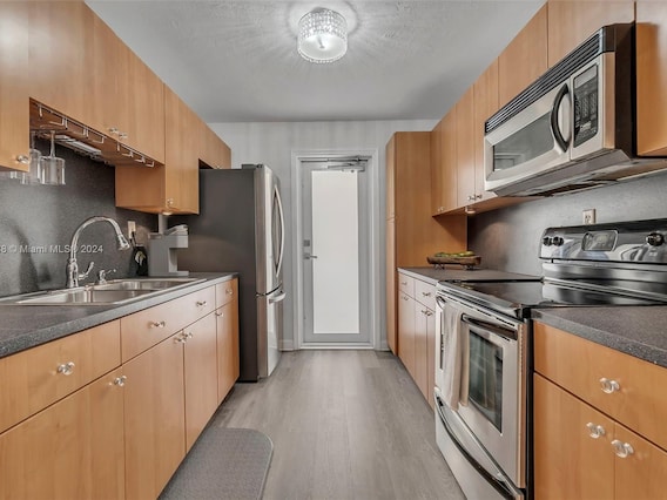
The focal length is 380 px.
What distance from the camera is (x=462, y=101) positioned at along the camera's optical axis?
2.69 metres

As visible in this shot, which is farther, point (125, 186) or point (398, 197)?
point (398, 197)

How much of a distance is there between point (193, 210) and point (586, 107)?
2.46 meters

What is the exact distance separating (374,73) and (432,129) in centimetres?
115

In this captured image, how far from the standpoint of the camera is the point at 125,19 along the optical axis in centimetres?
215

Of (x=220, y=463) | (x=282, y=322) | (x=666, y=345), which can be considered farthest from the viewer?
(x=282, y=322)

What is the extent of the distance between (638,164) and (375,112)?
2.71 metres

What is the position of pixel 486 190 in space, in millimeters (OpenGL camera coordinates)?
(882, 342, -2226)

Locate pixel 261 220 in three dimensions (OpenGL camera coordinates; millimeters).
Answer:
(-587, 243, -3110)

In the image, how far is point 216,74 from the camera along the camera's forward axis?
286cm

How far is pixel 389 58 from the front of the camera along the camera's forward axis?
2.66 metres

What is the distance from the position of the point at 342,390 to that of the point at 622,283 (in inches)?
78.9

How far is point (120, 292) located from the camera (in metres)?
1.99

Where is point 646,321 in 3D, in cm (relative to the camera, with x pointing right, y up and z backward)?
(81, -18, -100)

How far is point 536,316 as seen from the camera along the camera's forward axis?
1.24 m

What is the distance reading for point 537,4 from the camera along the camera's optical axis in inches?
82.1

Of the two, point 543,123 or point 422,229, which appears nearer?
point 543,123

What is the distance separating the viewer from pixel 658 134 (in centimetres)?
113

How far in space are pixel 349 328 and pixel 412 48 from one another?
276 cm

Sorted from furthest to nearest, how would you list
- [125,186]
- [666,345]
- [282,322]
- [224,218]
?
[282,322] → [224,218] → [125,186] → [666,345]

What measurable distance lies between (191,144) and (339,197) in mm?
1754

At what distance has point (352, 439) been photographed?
2.20 m

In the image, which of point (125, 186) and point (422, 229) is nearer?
point (125, 186)
